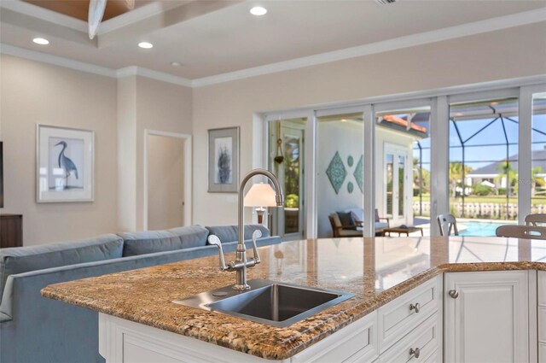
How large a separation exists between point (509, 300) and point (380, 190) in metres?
3.41

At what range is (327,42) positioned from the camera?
4938 millimetres

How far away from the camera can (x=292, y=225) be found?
615cm

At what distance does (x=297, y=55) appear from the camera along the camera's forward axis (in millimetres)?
5473

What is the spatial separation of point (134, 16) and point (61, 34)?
3.05 ft

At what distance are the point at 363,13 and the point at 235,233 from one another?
97.8 inches

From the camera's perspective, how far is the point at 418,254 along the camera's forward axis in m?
2.18

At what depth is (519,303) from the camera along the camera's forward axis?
1991 mm

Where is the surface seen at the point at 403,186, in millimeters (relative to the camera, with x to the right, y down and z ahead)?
(1638, 64, 5238)

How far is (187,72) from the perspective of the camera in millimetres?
6277

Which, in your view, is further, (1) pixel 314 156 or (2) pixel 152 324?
(1) pixel 314 156

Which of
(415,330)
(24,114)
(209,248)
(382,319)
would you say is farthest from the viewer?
(24,114)

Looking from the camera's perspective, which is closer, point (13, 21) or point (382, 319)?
point (382, 319)

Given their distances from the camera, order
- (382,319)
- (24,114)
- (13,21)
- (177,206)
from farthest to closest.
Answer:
1. (177,206)
2. (24,114)
3. (13,21)
4. (382,319)

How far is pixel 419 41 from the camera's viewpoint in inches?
185

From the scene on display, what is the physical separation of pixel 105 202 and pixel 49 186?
857 millimetres

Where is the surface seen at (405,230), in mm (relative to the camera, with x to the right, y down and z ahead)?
(1703, 624, 5340)

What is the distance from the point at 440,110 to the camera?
487 centimetres

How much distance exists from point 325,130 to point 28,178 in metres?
3.98

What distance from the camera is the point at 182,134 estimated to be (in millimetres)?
6754

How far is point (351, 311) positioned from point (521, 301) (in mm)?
1271

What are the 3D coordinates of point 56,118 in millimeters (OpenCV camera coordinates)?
(-2915, -851, 5605)

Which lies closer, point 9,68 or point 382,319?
point 382,319
